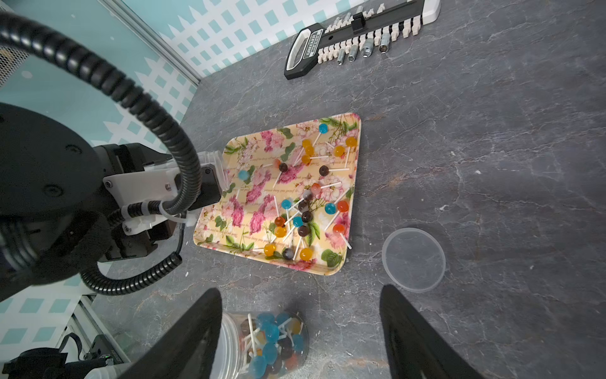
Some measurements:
Comparing the jar and the lid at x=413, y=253, the object at the greater distance from the gripper's fingertips is the lid.
The way the flowered tray at x=234, y=228 must go, vertically in the frame, to land at the jar is down.
Horizontal direction the flowered tray at x=234, y=228 must be moved in the image to align with the gripper: right.
